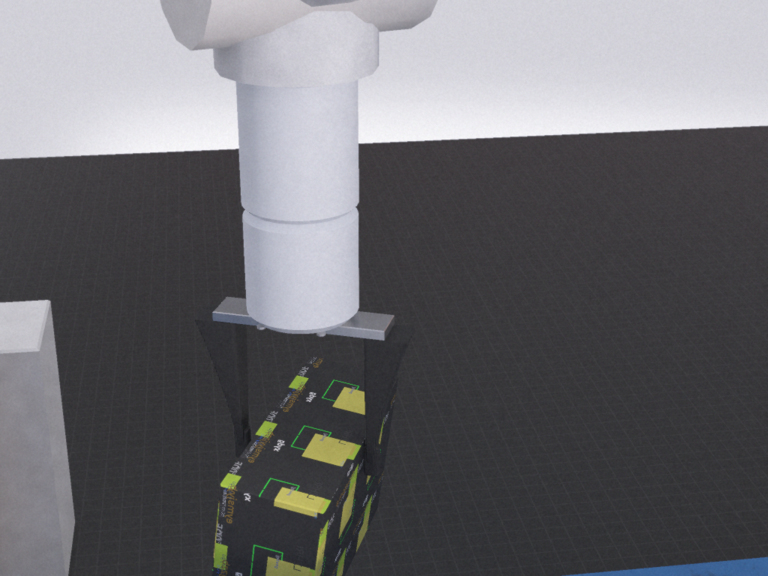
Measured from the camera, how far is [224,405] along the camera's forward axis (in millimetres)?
2794

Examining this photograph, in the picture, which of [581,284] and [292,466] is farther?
[581,284]

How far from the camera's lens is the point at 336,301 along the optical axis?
0.69 meters

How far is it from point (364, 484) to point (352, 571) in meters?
1.51

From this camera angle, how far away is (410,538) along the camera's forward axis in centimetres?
233.6

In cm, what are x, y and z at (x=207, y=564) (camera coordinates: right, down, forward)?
(-30.8, 48.2, 226.3)

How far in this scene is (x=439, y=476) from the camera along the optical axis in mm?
2528

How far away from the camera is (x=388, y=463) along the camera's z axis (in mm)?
2571

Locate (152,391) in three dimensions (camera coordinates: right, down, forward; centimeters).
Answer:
(-50.8, 22.8, 285.1)

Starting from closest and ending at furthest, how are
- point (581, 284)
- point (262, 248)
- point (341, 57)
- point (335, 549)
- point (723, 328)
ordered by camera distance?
point (341, 57) < point (262, 248) < point (335, 549) < point (723, 328) < point (581, 284)

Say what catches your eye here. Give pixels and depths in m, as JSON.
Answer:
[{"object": "box", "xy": [302, 481], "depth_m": 0.696}]

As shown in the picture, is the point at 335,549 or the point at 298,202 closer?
the point at 298,202

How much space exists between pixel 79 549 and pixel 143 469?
280mm

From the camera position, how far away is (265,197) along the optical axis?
0.67 meters

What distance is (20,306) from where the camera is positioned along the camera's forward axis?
217.4cm

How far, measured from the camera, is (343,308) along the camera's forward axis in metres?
0.70

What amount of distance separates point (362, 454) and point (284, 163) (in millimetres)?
187

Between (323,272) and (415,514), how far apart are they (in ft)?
5.84
